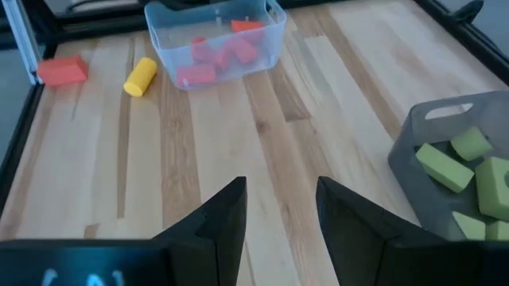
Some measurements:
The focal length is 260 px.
**With zero at the image's left edge, would a horizontal ruler reading at the yellow cylinder located at (141, 75) exceed one at the light green block located at (491, 171)?**
No.

**To give the small green block located at (471, 144) more sideways clearance from the yellow cylinder located at (141, 75), which way should the small green block located at (471, 144) be slid in the image, right or left?**
Right.

